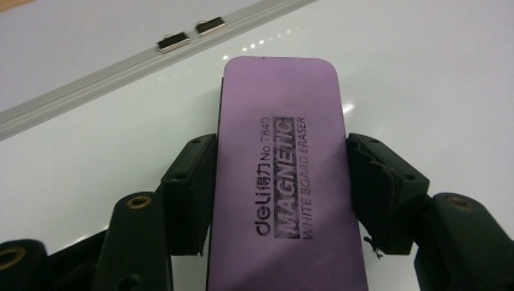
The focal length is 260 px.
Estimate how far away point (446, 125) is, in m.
0.137
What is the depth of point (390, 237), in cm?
7.0
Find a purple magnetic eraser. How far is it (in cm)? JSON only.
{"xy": [286, 238], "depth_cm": 7.9}
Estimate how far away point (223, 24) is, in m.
0.168
